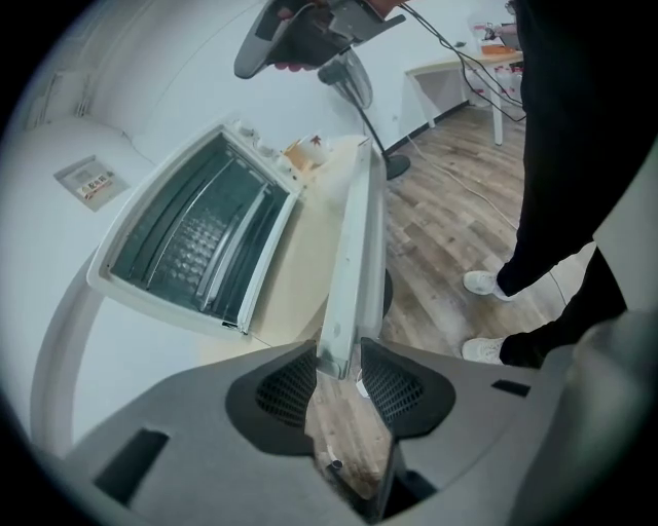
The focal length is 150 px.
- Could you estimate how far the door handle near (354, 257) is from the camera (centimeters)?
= 12.4
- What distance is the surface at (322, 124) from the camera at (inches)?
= 47.6
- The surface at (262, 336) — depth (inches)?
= 9.1
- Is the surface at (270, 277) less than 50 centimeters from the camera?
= yes
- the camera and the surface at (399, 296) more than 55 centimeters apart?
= yes
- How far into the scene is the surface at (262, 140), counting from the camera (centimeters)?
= 28.1
